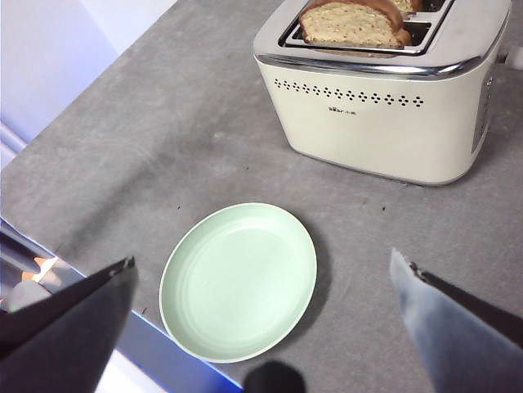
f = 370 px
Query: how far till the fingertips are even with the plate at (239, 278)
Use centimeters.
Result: 27.0
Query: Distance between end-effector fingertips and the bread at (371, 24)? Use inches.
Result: 11.5
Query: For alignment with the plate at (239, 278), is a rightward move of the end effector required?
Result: no
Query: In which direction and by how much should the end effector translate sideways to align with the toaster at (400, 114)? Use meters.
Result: right: 0.131
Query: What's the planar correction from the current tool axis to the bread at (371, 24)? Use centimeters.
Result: right: 9.6 and up: 9.6
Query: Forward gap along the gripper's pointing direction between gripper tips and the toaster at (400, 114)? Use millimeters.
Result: 253
